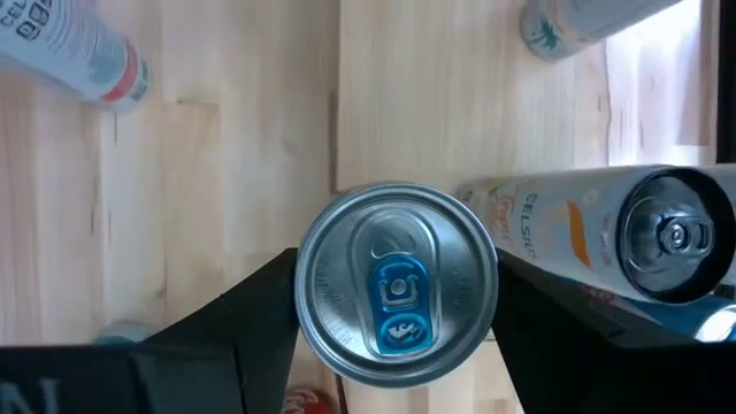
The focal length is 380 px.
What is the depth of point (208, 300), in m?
0.304
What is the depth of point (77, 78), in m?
0.214
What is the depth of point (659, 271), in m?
0.145
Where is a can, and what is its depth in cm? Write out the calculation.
Location: (397, 276)
Opposite edges: (396, 184), (396, 386)
Size in pixels = 386 - 184 = 202 px
Physical size ~ 5.1 cm
Distance from the camera = focal length * physical size / size in pixels = 380 * 5.1 / 202 = 9.6 cm
